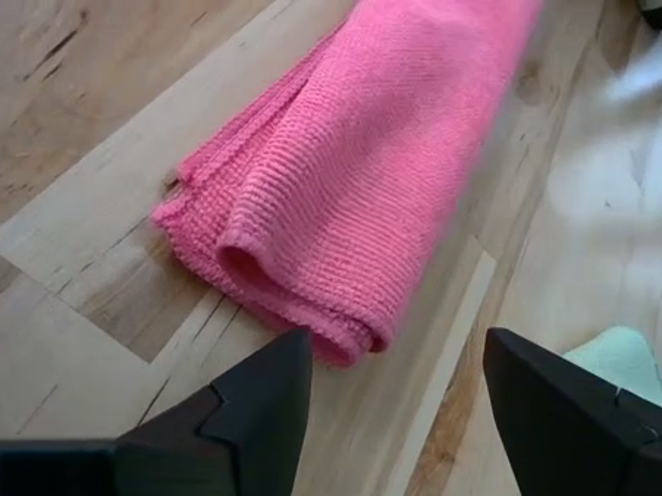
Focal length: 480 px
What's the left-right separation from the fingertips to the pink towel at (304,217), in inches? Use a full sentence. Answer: The lateral move that lines the hand up with the pink towel at (304,217) is 1.0 inches to the left.
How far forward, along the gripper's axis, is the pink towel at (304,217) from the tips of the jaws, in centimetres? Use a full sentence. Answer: The fingertips would come level with the pink towel at (304,217) after a forward move of 3.1 centimetres.
